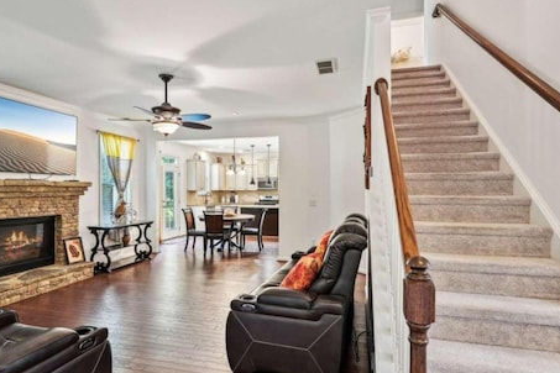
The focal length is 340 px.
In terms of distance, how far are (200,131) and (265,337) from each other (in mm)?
5392

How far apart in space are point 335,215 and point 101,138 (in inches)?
179

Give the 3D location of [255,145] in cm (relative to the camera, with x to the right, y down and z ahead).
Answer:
(-76, -122, 1009)

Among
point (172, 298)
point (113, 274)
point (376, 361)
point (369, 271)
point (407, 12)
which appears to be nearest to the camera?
point (376, 361)

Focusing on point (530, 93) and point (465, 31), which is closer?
point (530, 93)

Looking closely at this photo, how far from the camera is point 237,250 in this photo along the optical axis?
25.0 ft

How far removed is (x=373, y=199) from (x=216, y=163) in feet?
29.5

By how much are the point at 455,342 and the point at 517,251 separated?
0.85 meters

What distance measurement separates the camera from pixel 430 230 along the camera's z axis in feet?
7.53

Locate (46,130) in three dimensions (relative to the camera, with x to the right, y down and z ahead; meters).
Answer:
(-3.48, -0.83, 4.87)

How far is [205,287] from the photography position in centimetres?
469

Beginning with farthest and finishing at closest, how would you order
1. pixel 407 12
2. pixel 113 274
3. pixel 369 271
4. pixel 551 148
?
pixel 407 12 → pixel 113 274 → pixel 369 271 → pixel 551 148

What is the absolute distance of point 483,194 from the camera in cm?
271

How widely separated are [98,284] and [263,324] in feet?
11.6

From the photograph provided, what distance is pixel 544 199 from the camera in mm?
2310

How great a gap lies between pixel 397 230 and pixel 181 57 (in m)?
3.03

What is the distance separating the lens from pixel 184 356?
276 cm

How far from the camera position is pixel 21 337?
5.98 ft

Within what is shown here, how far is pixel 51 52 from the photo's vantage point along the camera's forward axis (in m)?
3.32

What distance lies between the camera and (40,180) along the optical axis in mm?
4689

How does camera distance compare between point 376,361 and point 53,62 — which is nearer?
point 376,361

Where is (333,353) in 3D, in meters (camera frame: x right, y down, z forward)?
(0.35, 1.12, 2.27)

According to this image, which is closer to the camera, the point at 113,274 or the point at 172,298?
the point at 172,298
